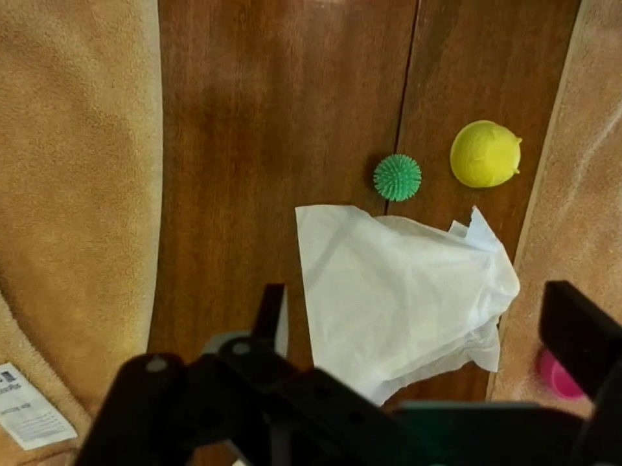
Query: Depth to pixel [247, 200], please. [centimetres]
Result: 39.9 centimetres.
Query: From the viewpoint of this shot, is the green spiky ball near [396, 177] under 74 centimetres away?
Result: Yes.
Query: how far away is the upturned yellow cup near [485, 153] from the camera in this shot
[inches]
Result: 15.4 inches.
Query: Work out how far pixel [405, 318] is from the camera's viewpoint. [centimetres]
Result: 44.1 centimetres.
